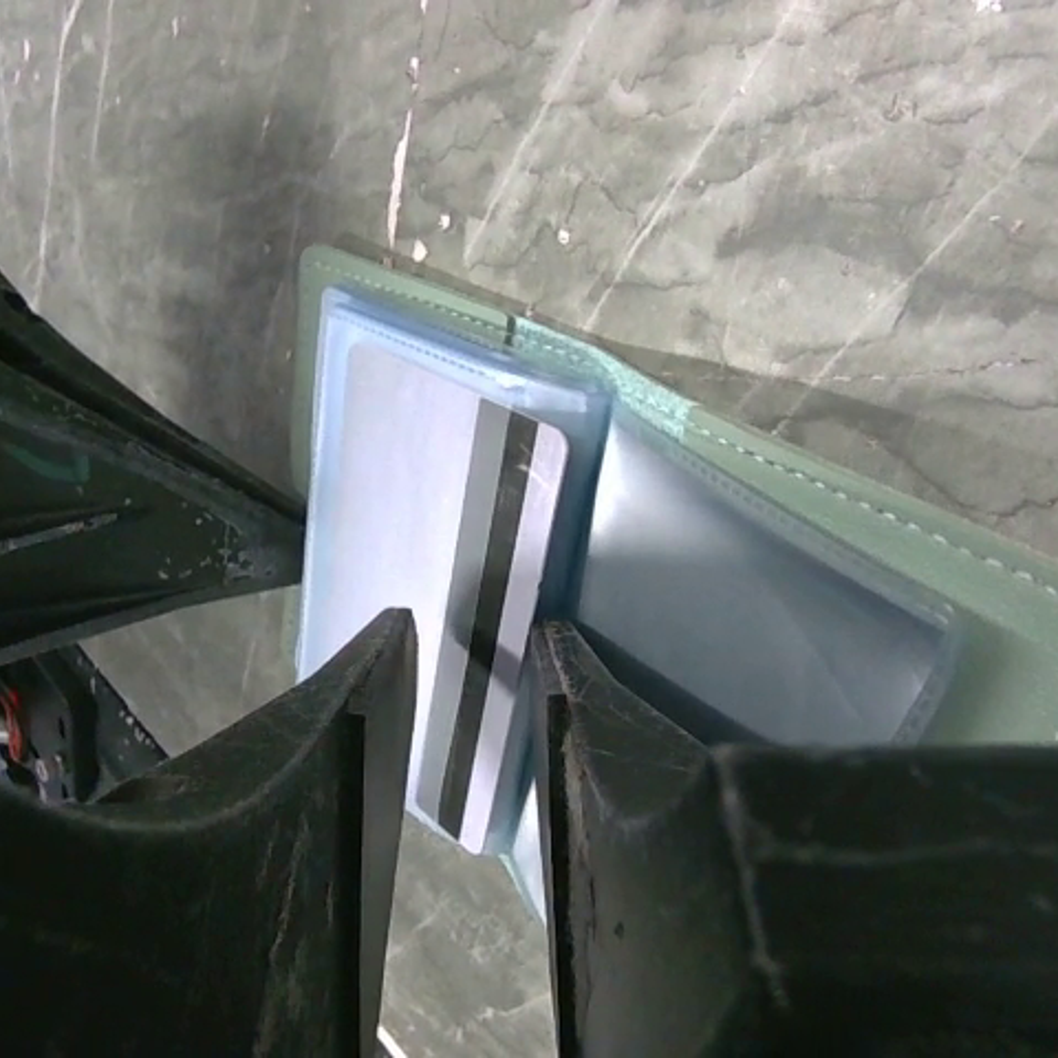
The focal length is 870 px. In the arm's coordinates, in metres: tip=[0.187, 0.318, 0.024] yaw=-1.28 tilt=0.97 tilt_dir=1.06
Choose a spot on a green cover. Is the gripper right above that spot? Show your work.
Green cover: pixel (1054, 640)
Going straight down, the gripper lands at: (494, 618)
Gap right in the image ≈ 0.081 m
Gap up in the image ≈ 0.015 m (measured parallel to the ground, though from here the point appears below the landing spot)
Image right, in the arm's axes = (cos(yaw), sin(yaw)) = (cos(-1.28), sin(-1.28)) = (0.287, -0.958)
Image up, in the arm's axes = (-sin(yaw), cos(yaw)) = (0.958, 0.287)
Move = gap right × image right + gap up × image up = 0.081 × (0.287, -0.958) + 0.015 × (0.958, 0.287) = (0.038, -0.073) m
New position = tip + move = (0.187, 0.318) + (0.038, -0.073) = (0.225, 0.245) m
Length of the move = √(0.038² + (-0.073)²) = 0.082 m
Lined up (within 0.02 m)? 0.082 ≥ 0.02, so no
